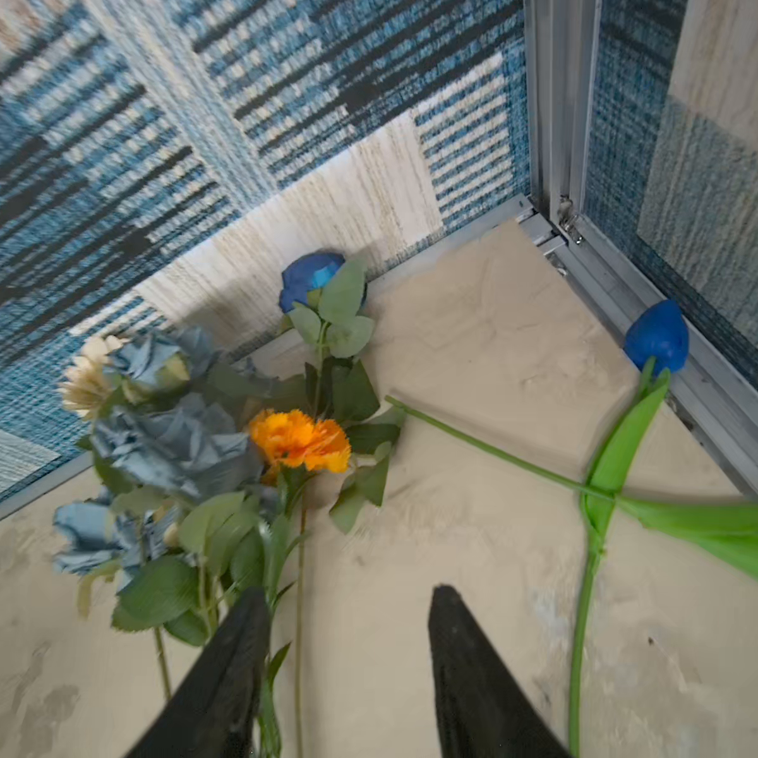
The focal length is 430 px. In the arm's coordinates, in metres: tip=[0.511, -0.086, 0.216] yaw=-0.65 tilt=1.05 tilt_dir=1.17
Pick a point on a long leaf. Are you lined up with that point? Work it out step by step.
Long leaf: at (753, 554)
Where the gripper would land if lowered straight down: (477, 638)
Gap right in the image ≈ 0.142 m
Gap up in the image ≈ 0.035 m
Image right, in the arm's axes = (cos(yaw), sin(yaw)) = (cos(-0.65), sin(-0.65)) = (0.796, -0.605)
Image up, in the arm's axes = (-sin(yaw), cos(yaw)) = (0.605, 0.796)
Move = gap right × image right + gap up × image up = 0.142 × (0.796, -0.605) + 0.035 × (0.605, 0.796) = (0.134, -0.058) m
Goal = tip + move = (0.511, -0.086) + (0.134, -0.058) = (0.645, -0.144) m
Length of the move = √(0.134² + (-0.058)²) = 0.146 m
Lined up (within 0.02 m)? 0.146 ≥ 0.02, so no
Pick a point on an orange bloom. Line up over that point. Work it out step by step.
Orange bloom: at (298, 440)
Where the gripper would land if lowered straight down: (477, 638)
Gap right in the image ≈ -0.087 m
Gap up in the image ≈ 0.100 m
Image right, in the arm's axes = (cos(yaw), sin(yaw)) = (cos(-0.65), sin(-0.65)) = (0.796, -0.605)
Image up, in the arm's axes = (-sin(yaw), cos(yaw)) = (0.605, 0.796)
Move = gap right × image right + gap up × image up = -0.087 × (0.796, -0.605) + 0.100 × (0.605, 0.796) = (-0.009, 0.132) m
Goal = tip + move = (0.511, -0.086) + (-0.009, 0.132) = (0.502, 0.046) m
Length of the move = √((-0.009)² + 0.132²) = 0.132 m
Lined up before the move (within 0.02 m)? 0.132 ≥ 0.02, so no
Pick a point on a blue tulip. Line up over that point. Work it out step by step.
Blue tulip: at (655, 335)
Where the gripper would land if lowered straight down: (477, 638)
Gap right in the image ≈ 0.134 m
Gap up in the image ≈ 0.153 m
Image right, in the arm's axes = (cos(yaw), sin(yaw)) = (cos(-0.65), sin(-0.65)) = (0.796, -0.605)
Image up, in the arm's axes = (-sin(yaw), cos(yaw)) = (0.605, 0.796)
Move = gap right × image right + gap up × image up = 0.134 × (0.796, -0.605) + 0.153 × (0.605, 0.796) = (0.199, 0.041) m
Goal = tip + move = (0.511, -0.086) + (0.199, 0.041) = (0.710, -0.045) m
Length of the move = √(0.199² + 0.041²) = 0.203 m
Lined up before the move (within 0.02 m)? 0.203 ≥ 0.02, so no
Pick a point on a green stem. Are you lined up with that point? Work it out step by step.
Green stem: at (567, 482)
Where the gripper would land if lowered straight down: (477, 638)
Gap right in the image ≈ 0.066 m
Gap up in the image ≈ 0.077 m
Image right, in the arm's axes = (cos(yaw), sin(yaw)) = (cos(-0.65), sin(-0.65)) = (0.796, -0.605)
Image up, in the arm's axes = (-sin(yaw), cos(yaw)) = (0.605, 0.796)
Move = gap right × image right + gap up × image up = 0.066 × (0.796, -0.605) + 0.077 × (0.605, 0.796) = (0.099, 0.021) m
Goal = tip + move = (0.511, -0.086) + (0.099, 0.021) = (0.610, -0.065) m
Length of the move = √(0.099² + 0.021²) = 0.101 m
Lined up (within 0.02 m)? 0.101 ≥ 0.02, so no
